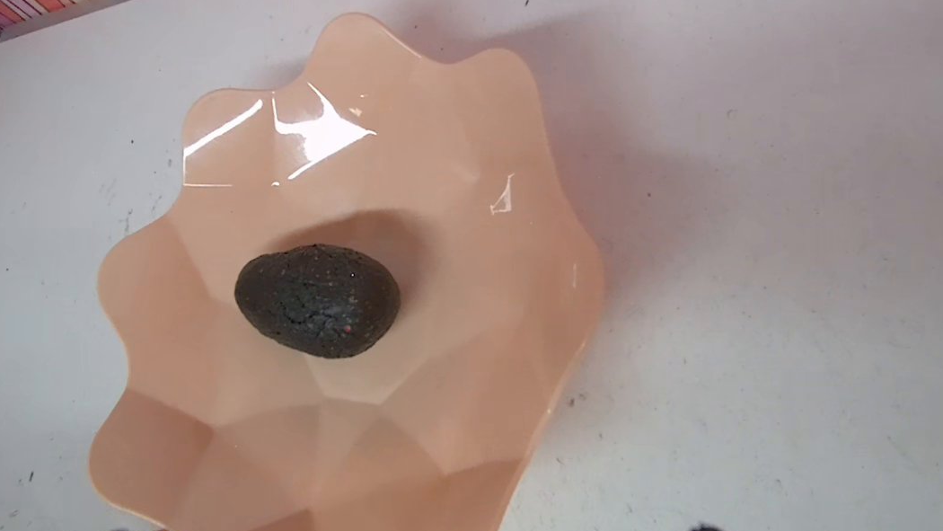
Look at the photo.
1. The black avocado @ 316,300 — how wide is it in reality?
50 millimeters
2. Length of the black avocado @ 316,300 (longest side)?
82 millimeters
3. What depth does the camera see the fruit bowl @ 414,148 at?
315 millimeters
